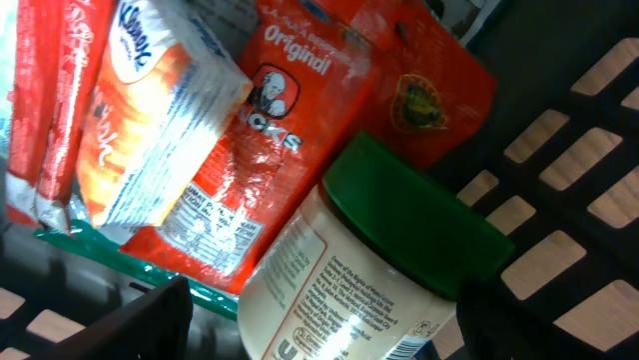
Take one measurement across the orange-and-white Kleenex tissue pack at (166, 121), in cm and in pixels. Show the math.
True span: about 4.5 cm
Endpoints: (92, 101), (220, 136)
Span in pixels = sqrt((220 - 92)^2 + (136 - 101)^2) = 133 px
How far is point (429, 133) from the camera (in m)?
0.129
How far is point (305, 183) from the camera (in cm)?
12.4
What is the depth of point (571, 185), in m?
0.110
